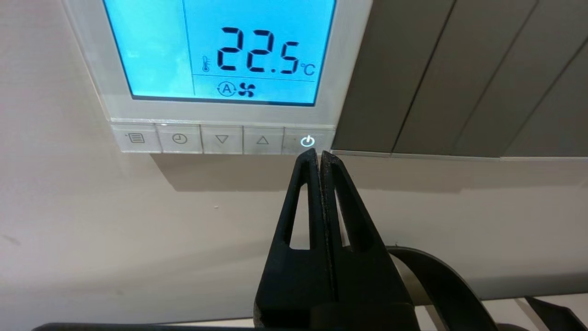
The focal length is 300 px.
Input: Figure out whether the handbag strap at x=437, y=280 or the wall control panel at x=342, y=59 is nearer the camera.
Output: wall control panel
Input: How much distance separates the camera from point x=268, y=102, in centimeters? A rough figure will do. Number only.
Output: 11
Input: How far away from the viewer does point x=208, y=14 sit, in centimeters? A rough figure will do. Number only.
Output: 9
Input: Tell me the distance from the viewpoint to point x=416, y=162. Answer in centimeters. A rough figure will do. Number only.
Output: 17
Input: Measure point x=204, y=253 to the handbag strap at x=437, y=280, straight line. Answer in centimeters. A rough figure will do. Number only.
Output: 18
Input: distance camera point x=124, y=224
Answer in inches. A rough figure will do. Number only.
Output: 7
